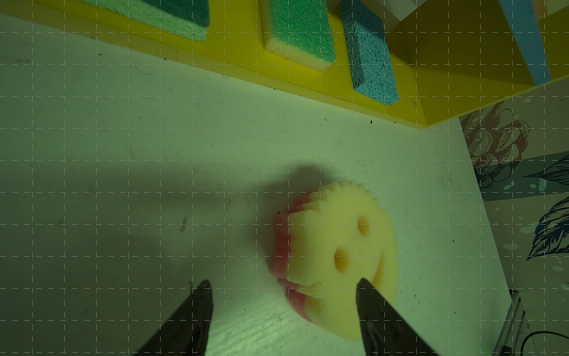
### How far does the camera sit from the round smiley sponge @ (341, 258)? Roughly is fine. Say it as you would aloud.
fourteen centimetres

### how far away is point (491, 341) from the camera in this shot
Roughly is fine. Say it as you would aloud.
thirty-five centimetres

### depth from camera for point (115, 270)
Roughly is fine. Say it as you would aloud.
ten centimetres

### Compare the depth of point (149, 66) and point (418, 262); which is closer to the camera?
point (149, 66)

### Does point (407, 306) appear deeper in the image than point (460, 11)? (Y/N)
N

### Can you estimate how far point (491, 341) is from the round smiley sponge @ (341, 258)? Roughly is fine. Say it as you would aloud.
forty-four centimetres

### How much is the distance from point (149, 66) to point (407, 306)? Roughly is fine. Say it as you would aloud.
thirty-two centimetres

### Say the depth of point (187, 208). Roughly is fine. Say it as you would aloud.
twelve centimetres

